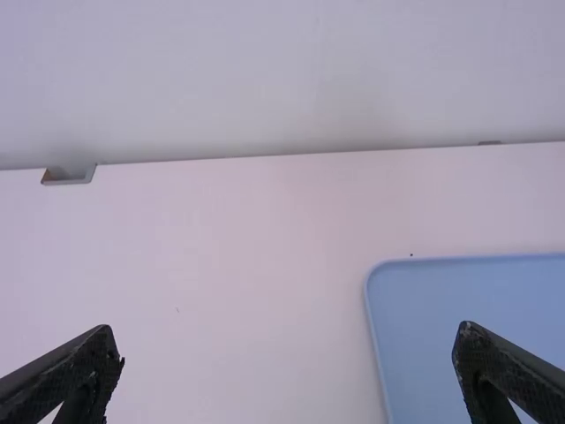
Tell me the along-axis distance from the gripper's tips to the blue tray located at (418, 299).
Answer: About 20.1 cm, forward only.
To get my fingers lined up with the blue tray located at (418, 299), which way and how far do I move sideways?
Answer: Close to 13.2 cm right.
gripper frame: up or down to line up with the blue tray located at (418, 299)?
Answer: It's down in the gripper's frame.
